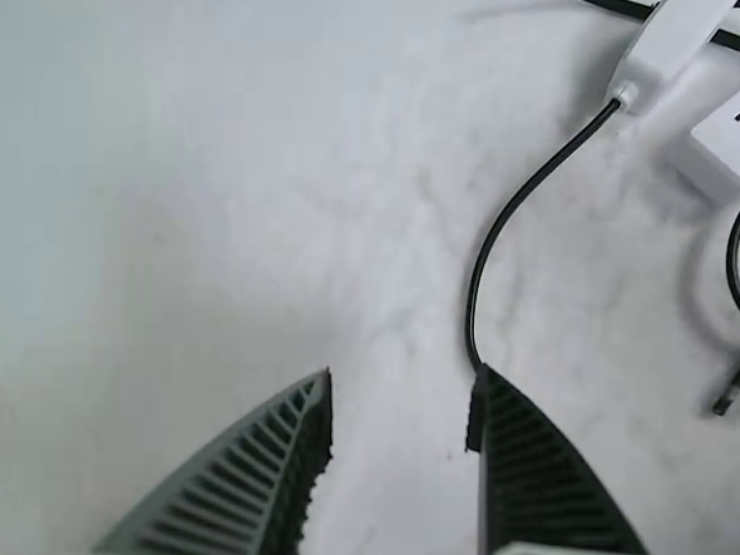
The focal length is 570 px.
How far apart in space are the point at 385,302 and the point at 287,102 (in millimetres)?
101

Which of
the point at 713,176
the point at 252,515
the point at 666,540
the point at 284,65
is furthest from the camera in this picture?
the point at 284,65

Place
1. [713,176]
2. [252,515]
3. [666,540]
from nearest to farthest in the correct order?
1. [252,515]
2. [666,540]
3. [713,176]

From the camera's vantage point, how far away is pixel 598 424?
0.611 feet

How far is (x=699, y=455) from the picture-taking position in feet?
0.588

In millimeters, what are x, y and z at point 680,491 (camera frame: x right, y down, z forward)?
(96, 67, 176)

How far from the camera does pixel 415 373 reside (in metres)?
0.199

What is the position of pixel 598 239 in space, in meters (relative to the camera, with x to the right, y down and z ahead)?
(0.083, -0.014, 0.206)

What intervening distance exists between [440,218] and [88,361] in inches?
5.78

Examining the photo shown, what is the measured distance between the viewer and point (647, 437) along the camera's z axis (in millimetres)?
183

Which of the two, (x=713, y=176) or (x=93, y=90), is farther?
(x=93, y=90)

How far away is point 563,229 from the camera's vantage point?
210 millimetres

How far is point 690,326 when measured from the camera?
19.2cm

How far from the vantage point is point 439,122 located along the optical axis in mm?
232

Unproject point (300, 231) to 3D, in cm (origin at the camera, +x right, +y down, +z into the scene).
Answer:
(-2.8, -1.8, 22.4)

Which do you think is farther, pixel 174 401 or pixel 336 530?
pixel 174 401

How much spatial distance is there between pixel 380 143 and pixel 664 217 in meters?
0.110

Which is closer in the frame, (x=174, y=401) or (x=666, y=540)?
(x=666, y=540)

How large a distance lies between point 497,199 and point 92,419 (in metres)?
0.173

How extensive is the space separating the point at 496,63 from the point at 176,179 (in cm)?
14.2

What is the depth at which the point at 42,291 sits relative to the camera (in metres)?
0.231

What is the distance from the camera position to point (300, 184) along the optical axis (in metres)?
0.231

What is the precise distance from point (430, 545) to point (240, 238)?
0.132m
